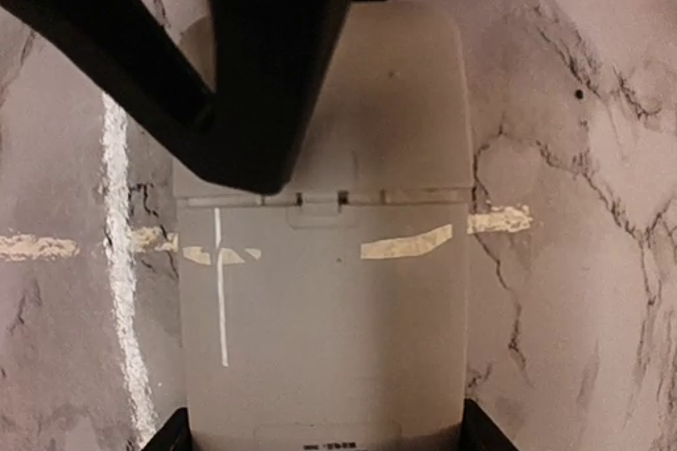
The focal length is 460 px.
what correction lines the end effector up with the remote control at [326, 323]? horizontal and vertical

Left by 0.0 centimetres, then up by 3.3 centimetres

